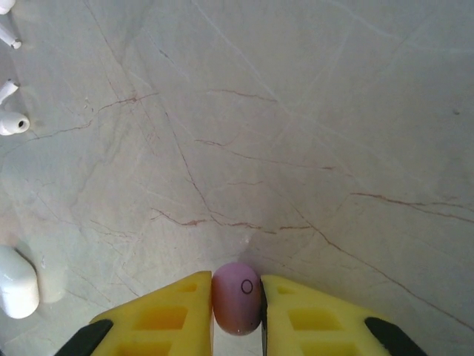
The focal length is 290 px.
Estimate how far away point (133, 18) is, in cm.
10.7
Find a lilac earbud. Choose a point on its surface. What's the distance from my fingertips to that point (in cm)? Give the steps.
Where the fingertips would meet: at (238, 288), depth: about 9.3 cm
Lilac earbud: at (237, 293), depth: about 8.6 cm
Forward = object depth - fingertip depth = 8.6 - 9.3 = -0.7 cm
Right of the fingertips: about 0.0 cm
Down from the fingertips: about -0.1 cm
Distance = sqrt(forward^2 + right^2 + down^2) = sqrt((-0.7)^2 + 0.0^2 + (-0.1)^2) = 0.7 cm
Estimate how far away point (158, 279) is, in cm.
12.8
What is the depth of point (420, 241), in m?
0.07
